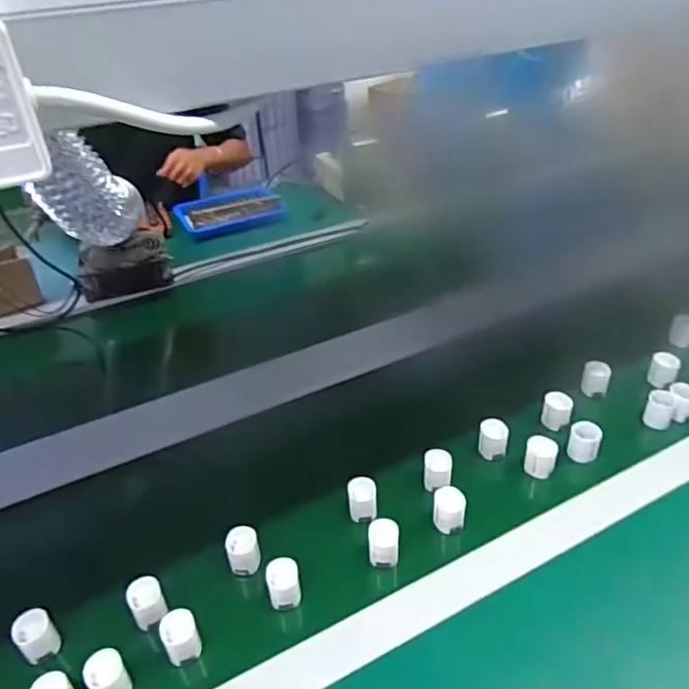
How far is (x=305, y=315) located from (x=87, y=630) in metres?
0.93

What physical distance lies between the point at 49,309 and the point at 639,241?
1.35 metres

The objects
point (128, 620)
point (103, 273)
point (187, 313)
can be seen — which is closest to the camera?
point (128, 620)

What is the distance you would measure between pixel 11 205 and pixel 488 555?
0.82 m

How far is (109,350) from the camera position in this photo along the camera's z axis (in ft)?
3.40

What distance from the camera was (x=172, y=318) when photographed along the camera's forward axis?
1126mm

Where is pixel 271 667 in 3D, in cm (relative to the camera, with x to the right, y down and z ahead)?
(-6.1, 26.7, 48.4)

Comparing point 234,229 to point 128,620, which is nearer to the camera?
point 128,620

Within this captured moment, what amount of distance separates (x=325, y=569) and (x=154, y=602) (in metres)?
0.16

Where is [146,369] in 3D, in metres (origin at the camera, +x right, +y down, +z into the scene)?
(-0.382, 0.048, 1.108)

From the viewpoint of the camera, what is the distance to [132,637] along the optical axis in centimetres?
53.0

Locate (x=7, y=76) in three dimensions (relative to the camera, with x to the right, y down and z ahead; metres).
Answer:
(-0.108, -0.086, 0.181)

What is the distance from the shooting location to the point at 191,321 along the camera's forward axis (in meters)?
1.17

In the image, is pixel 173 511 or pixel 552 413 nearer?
pixel 552 413

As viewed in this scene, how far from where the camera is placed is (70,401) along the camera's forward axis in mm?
1021

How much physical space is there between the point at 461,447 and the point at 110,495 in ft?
2.00

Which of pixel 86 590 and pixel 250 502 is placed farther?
pixel 250 502

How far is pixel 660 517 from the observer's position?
0.58 meters

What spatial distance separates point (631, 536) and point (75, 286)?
0.84 meters

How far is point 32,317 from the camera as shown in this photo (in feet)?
3.00

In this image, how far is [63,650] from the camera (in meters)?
0.52

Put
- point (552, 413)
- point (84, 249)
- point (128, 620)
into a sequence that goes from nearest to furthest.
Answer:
point (128, 620) → point (552, 413) → point (84, 249)

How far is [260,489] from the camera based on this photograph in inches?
45.39
